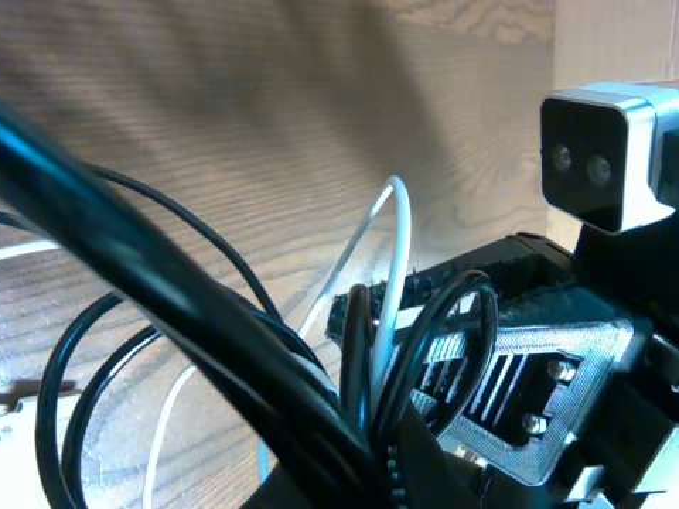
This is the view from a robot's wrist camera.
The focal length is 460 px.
Query: Which of these two is further from the camera: the spot at pixel x=450, y=130, the spot at pixel x=224, y=478?
Result: The spot at pixel x=450, y=130
Query: The spot at pixel x=293, y=296 is how far from the camera?
Result: 325 mm
Query: How far into the scene is the spot at pixel x=548, y=331, counting from the camera?
Result: 125 mm
